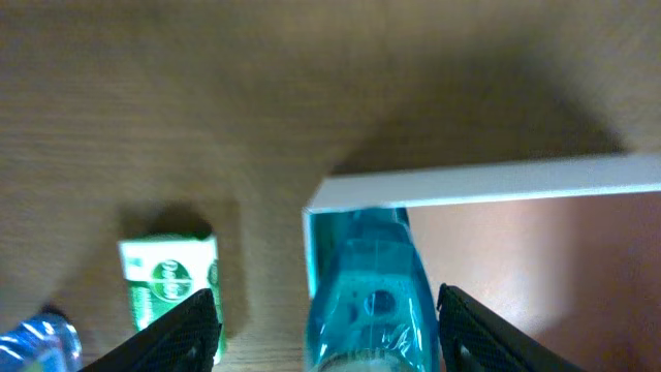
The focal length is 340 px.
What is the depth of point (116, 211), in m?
0.239
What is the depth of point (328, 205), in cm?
13.7
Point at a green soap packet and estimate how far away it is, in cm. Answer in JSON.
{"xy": [168, 261], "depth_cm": 21.0}
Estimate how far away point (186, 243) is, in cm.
21.0
